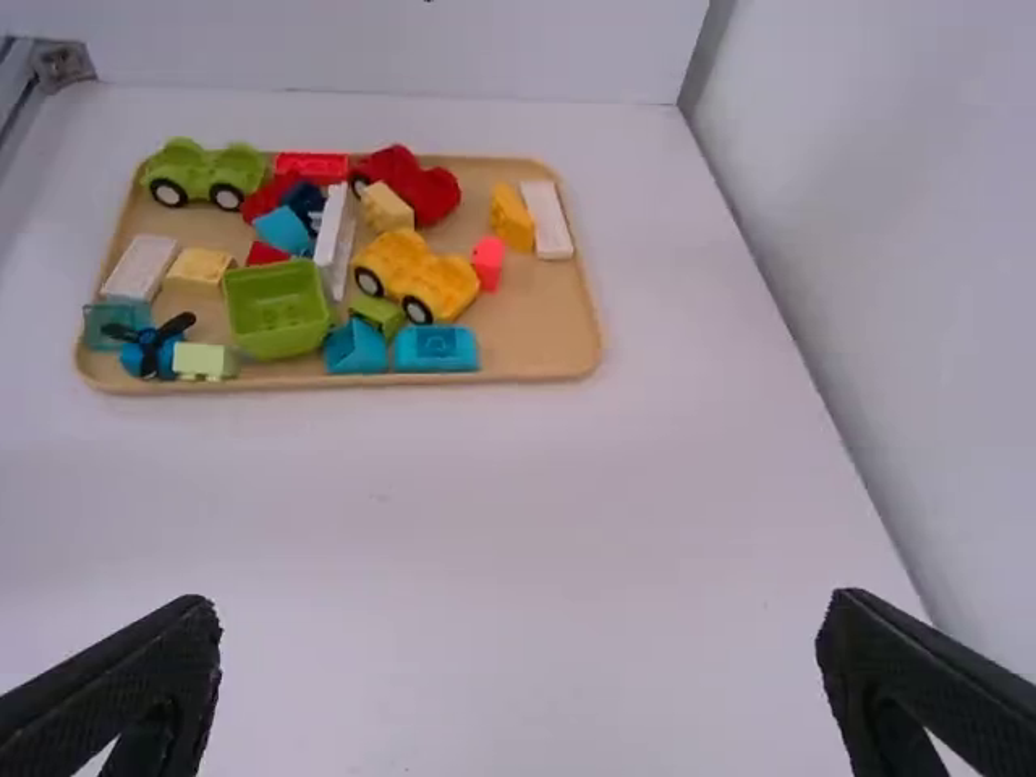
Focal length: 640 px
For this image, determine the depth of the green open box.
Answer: 467mm.
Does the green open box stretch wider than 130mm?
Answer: No.
